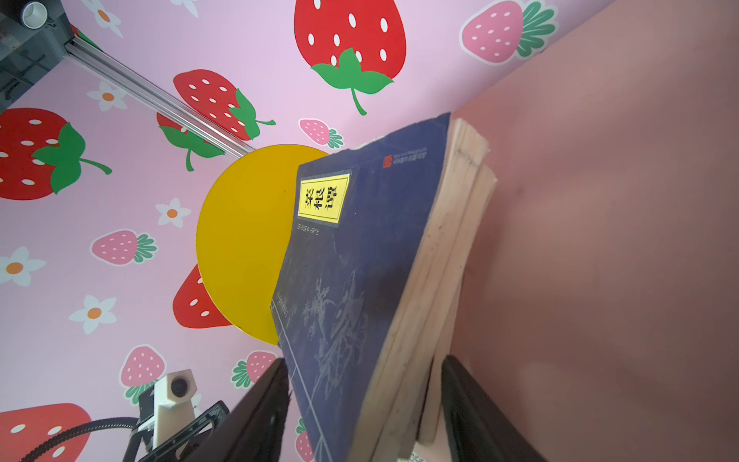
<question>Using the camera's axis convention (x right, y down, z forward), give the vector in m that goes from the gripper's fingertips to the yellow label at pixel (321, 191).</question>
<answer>(-0.031, -0.074, 0.098)</answer>
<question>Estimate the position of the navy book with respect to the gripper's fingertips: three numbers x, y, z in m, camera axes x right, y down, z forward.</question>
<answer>(0.001, -0.067, 0.038)</answer>
